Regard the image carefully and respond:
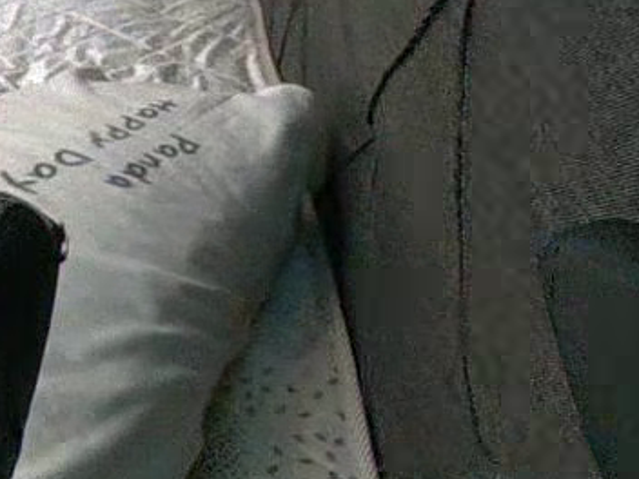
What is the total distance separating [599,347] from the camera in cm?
9.4

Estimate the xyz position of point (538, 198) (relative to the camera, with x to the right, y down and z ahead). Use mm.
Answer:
(76, -15, 272)

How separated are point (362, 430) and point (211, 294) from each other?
0.151 m

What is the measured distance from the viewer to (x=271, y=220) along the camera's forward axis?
0.566 m

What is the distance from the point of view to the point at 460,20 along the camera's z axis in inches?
13.06

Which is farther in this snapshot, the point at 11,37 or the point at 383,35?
the point at 11,37

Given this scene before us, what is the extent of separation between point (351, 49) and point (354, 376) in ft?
0.793

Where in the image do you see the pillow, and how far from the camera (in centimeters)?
(131, 229), 45.8 centimeters

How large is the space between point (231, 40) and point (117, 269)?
0.647 meters

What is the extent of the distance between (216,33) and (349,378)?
62.1cm

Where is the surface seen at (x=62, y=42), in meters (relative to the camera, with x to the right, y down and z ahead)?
(-0.354, -0.271, 0.988)

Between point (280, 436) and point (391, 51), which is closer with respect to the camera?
point (391, 51)

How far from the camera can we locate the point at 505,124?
295 mm

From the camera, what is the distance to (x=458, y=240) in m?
0.349

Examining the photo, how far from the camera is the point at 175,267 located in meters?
0.460

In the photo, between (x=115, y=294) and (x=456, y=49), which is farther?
(x=115, y=294)

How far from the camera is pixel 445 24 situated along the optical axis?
34.9 centimetres

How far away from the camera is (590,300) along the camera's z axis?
0.312ft
